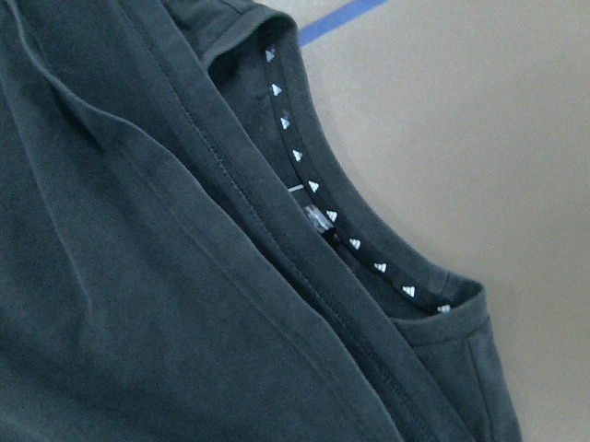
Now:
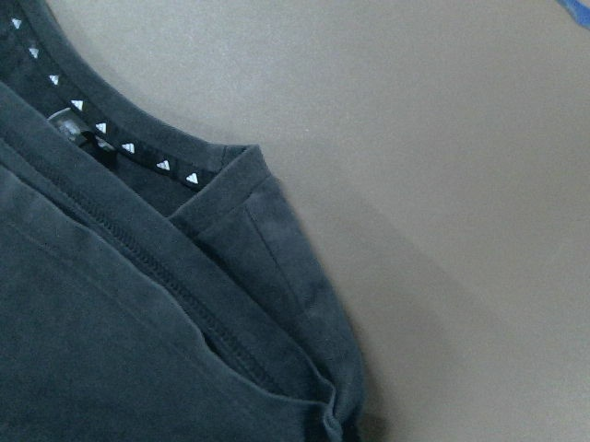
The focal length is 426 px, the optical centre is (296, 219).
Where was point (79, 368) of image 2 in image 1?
out of view
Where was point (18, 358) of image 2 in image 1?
[216, 413]
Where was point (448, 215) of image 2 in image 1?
out of view
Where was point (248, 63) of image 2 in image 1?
[499, 214]
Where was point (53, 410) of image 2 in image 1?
out of view
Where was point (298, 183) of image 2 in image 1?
[514, 342]
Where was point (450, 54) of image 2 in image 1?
out of view
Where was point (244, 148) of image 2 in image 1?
[478, 296]
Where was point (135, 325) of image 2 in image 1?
[337, 425]
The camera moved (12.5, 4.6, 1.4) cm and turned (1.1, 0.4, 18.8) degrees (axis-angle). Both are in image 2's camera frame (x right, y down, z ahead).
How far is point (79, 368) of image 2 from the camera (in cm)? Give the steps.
In image 1: out of view, so can't triangulate
Depth by eye ≈ 19.7 cm
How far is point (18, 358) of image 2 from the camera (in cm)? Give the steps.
In image 1: (216, 413)
Lens distortion: small
Without the rotation = (216, 413) rotated by (-1.1, -0.4, -18.8) degrees = (281, 439)
Shift in x = 281 − 18 = 263 px
Pixels from centre = 281 − 296 = -15 px
Depth = (focal length × move right − pixels from centre × move ahead) / shift = (426 × 12.5 − (-15) × 1.4) / 263 = (5325 − (-21)) / 263 = 5346 / 263 = 20.3 cm
